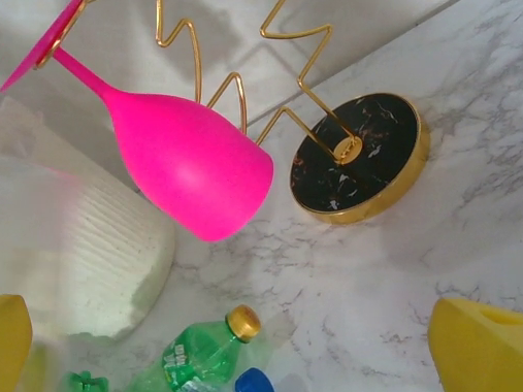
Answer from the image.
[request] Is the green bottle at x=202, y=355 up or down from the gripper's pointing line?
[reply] down
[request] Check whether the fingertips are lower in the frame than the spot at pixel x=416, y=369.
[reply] no
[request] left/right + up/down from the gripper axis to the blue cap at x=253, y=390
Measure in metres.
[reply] right by 0.019 metres, then down by 0.227 metres
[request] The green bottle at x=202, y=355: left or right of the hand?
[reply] left
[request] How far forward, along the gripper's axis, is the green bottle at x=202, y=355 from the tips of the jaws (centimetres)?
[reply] 19.1 centimetres
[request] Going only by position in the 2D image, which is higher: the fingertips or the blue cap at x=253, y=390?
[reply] the fingertips
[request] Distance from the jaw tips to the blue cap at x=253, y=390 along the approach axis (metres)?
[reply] 0.147 metres
